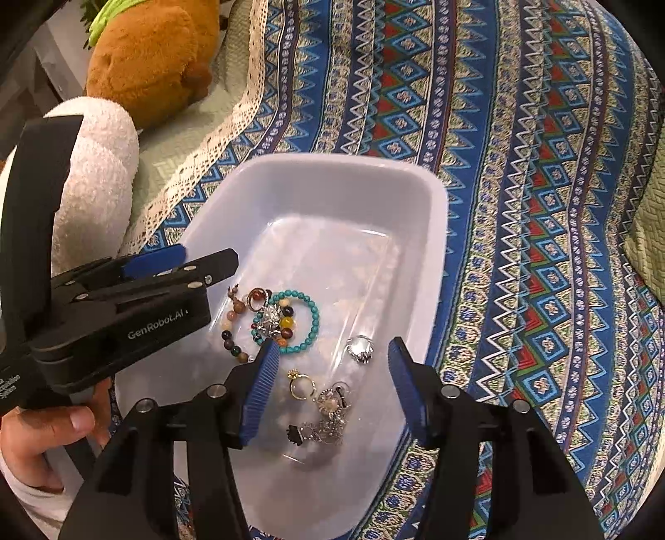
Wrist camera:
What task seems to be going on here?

Picking up or sorting jewelry

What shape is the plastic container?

It is a rectangle with rounded corners.

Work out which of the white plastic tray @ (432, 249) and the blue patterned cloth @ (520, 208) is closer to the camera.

the white plastic tray

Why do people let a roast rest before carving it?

Resting helps the meat hold on to its juices when it is cut.

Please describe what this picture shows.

Black grippers with blue pads, one held by a hand, reach over a pale plastic tub with beaded bracelets, rings and other small jewelry in it, set on a patterned cloth with plush toys nearby.

